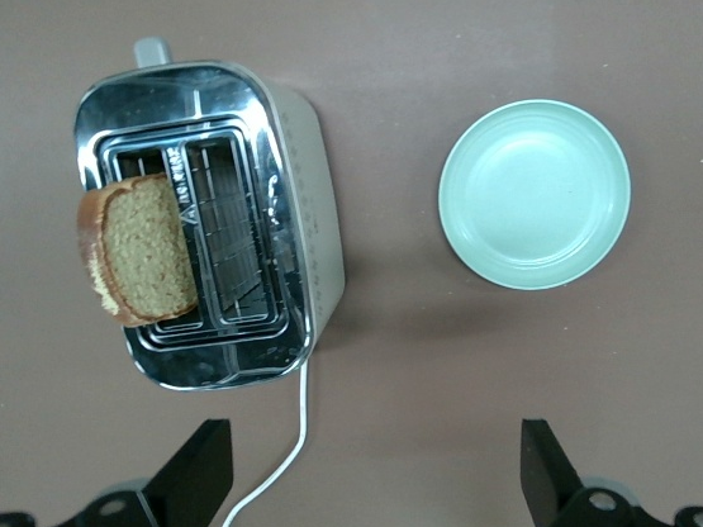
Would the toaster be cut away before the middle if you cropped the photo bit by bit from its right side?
No.
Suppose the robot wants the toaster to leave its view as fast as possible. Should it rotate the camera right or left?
Right.
